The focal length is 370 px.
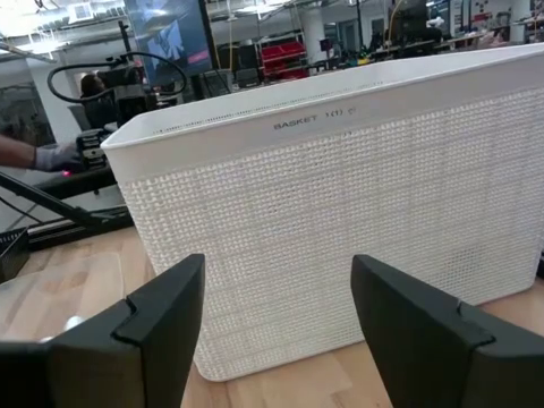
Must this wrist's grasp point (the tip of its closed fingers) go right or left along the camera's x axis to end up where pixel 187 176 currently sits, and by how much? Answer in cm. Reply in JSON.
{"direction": "left", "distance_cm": 5.2}

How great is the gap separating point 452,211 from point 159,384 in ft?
0.87

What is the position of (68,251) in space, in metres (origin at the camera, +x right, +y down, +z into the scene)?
(-0.378, 0.087, 0.659)

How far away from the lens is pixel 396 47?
14.305 ft

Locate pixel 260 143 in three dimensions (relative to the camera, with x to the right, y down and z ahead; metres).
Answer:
(-0.008, -0.036, 0.223)

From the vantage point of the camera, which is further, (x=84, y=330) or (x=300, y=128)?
(x=300, y=128)

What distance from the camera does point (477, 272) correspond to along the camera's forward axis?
1.055 ft

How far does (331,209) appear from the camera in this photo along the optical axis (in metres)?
0.25

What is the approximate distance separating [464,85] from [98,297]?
0.47m

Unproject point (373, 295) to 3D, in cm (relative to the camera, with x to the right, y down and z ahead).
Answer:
(2.5, 2.3, 9.5)

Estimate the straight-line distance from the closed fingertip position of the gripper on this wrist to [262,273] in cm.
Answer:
15.2

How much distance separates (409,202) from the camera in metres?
0.27

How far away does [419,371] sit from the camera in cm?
7.6

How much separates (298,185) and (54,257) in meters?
0.58

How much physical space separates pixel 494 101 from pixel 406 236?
0.11 metres

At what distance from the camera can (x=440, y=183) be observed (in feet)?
0.88

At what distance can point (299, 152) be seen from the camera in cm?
23.2

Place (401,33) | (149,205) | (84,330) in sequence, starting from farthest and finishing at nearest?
1. (401,33)
2. (149,205)
3. (84,330)

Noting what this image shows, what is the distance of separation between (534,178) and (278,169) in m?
0.20

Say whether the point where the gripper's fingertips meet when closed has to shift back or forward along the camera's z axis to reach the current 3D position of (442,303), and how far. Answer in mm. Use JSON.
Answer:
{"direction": "back", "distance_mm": 32}

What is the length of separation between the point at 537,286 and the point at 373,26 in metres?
4.85

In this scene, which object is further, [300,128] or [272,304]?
[272,304]

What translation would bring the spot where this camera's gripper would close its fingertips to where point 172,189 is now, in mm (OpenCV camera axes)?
(-61, -28, 107)

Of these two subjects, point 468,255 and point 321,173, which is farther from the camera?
point 468,255

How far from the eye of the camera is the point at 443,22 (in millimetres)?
4313

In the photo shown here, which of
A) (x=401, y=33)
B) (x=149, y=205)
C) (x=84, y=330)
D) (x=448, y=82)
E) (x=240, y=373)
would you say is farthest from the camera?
(x=401, y=33)

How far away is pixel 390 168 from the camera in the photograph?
0.834ft
